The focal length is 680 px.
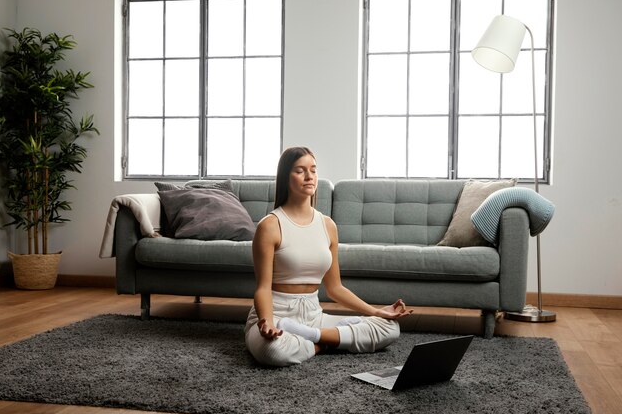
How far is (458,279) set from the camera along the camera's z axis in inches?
135

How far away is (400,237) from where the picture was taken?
4.13m

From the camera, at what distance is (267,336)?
2.50 m

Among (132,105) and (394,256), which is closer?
(394,256)

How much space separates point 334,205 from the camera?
14.0 ft

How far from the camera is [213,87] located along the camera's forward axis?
542cm

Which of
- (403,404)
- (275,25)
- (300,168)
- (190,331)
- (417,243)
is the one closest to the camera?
(403,404)

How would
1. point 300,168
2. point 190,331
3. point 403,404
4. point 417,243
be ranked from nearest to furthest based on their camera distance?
1. point 403,404
2. point 300,168
3. point 190,331
4. point 417,243

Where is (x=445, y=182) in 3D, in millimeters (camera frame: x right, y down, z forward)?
(835, -152, 4223)

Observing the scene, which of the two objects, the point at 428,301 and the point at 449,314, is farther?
the point at 449,314

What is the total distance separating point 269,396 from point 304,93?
3.15 meters

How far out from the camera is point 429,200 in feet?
13.7

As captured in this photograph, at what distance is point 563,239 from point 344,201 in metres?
1.61

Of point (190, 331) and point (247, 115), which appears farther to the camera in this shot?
point (247, 115)

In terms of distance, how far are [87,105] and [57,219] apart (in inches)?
37.1

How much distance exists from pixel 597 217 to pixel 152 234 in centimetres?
296

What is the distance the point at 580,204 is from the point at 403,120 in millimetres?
1387

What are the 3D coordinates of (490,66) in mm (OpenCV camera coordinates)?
(1141, -893, 4320)

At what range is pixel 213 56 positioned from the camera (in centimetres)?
541

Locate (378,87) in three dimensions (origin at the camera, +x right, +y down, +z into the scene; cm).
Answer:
(51, -90, 513)

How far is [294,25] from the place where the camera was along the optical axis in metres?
5.07

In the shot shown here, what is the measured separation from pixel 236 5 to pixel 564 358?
3668 mm

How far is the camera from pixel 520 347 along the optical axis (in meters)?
3.20
